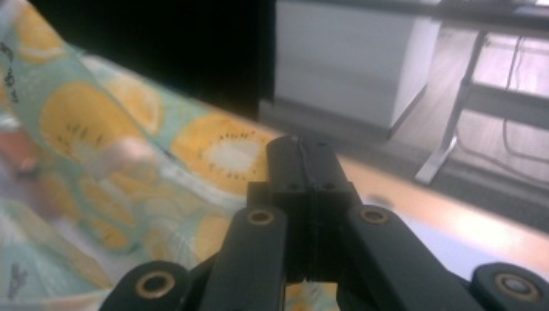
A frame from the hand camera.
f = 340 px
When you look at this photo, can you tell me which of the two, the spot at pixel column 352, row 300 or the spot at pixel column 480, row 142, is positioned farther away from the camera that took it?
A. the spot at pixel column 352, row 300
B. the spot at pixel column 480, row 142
B. the spot at pixel column 480, row 142

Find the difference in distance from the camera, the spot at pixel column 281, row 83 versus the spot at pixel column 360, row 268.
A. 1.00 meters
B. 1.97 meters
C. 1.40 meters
B. 1.97 meters

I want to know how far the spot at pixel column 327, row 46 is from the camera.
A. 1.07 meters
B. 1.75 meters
B. 1.75 meters

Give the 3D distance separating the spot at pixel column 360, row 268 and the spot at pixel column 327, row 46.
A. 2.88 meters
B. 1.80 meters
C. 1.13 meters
B. 1.80 meters

